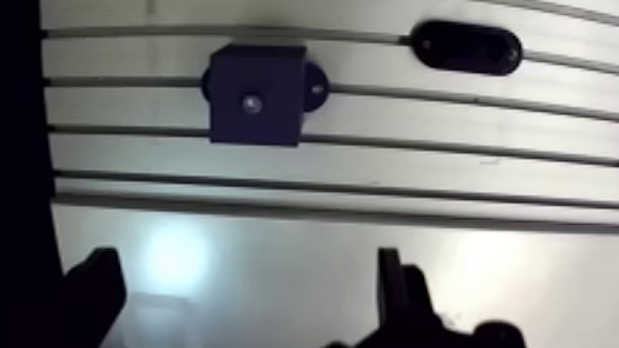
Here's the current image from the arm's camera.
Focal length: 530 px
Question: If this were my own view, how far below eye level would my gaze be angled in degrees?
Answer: About 71 deg.

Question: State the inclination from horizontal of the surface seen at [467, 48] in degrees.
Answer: About 20 deg.

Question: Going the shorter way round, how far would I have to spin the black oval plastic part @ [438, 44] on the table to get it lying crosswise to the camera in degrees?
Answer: About 1 deg.

